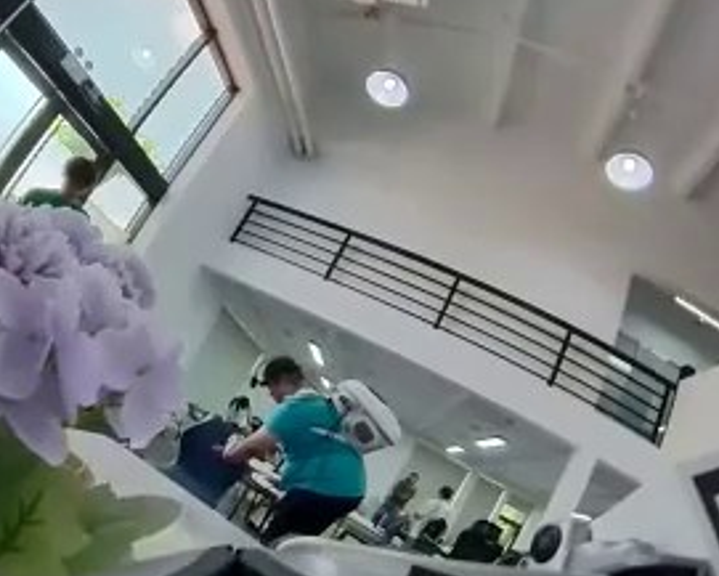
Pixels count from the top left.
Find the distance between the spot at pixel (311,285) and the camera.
About 5.50 m
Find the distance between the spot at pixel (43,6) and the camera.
About 2.41 m
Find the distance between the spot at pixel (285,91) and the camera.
About 5.44 m
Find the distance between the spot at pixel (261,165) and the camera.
About 6.08 m
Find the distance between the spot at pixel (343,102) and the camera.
About 6.71 m
